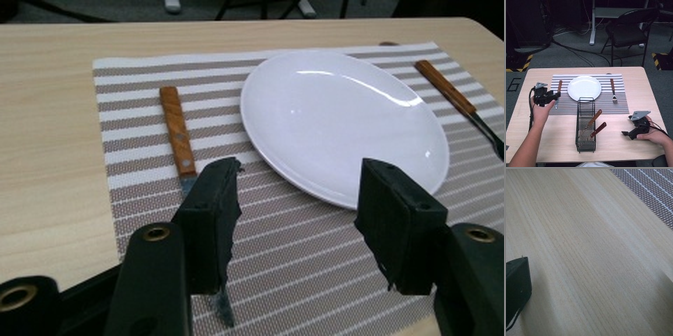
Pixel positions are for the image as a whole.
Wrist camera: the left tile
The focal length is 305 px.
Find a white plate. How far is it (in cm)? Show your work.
Position in the image: (342, 119)
Edges: (246, 78), (441, 183)
Apparent size = sqrt((441 - 246)^2 + (183 - 78)^2) = 221 px
Physical size: about 19.7 cm
Distance from the camera = focal length * physical size / apparent size = 305 * 19.7 / 221 = 27.2 cm
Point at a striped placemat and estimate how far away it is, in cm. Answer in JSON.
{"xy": [314, 245], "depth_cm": 22.0}
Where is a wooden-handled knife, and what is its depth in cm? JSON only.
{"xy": [175, 132], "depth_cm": 23.9}
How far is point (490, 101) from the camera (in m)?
0.384
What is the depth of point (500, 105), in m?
0.383
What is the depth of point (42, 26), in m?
0.303
